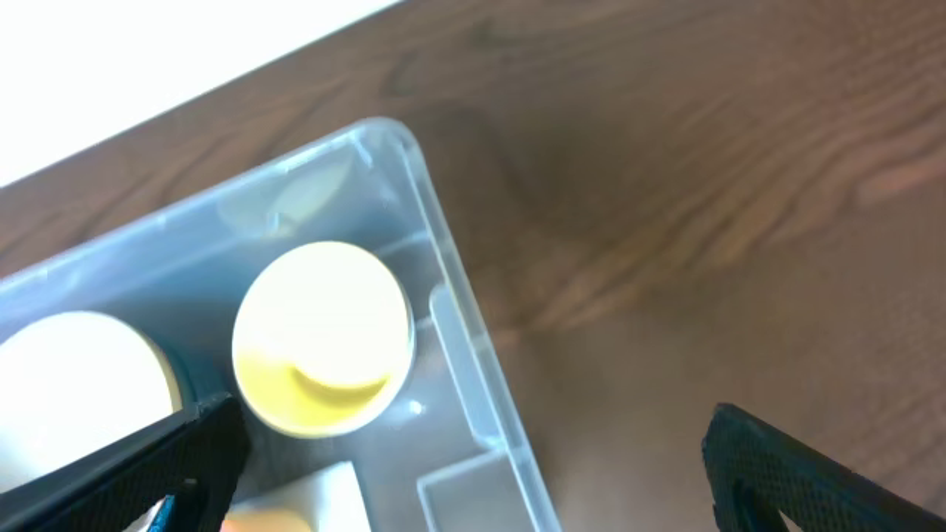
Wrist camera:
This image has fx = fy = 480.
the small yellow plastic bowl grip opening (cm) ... 12
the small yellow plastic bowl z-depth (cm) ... 34
